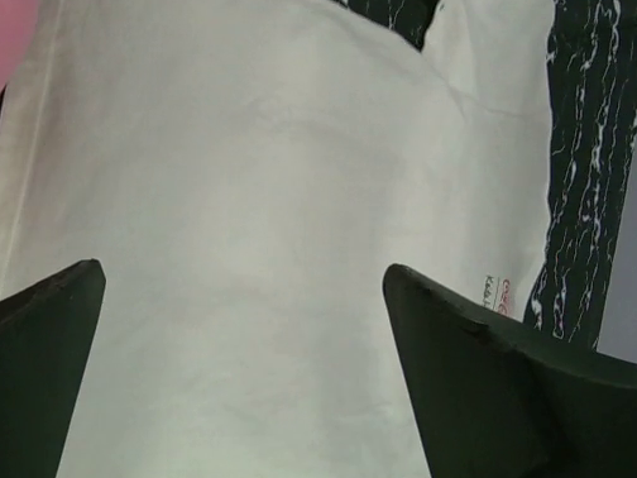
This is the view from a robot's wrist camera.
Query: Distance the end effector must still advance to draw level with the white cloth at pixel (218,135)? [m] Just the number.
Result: 0.22
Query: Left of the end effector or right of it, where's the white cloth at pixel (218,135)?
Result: left
